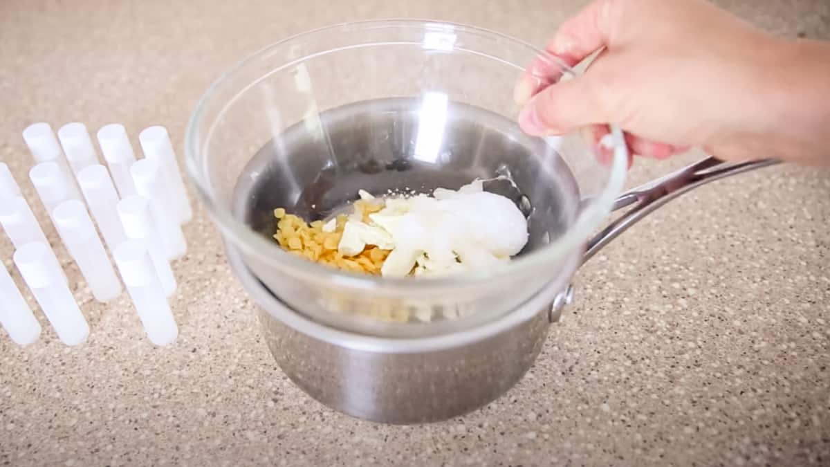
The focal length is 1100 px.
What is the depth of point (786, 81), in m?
0.480
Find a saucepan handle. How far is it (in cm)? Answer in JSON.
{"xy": [652, 202], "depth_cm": 53.5}
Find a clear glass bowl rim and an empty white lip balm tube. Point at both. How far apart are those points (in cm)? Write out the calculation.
Clear glass bowl rim: at (377, 281), depth ≈ 45.8 cm
Empty white lip balm tube: at (146, 292), depth ≈ 56.8 cm
Offset across the image ≈ 12.3 cm
Depth offset = 56.8 - 45.8 = 11.0 cm
Straight-line distance = sqrt(offset across the image^2 + depth offset^2) = sqrt(12.3^2 + 11.0^2) = 16.5 cm
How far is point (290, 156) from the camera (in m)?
0.591
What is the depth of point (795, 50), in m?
0.484
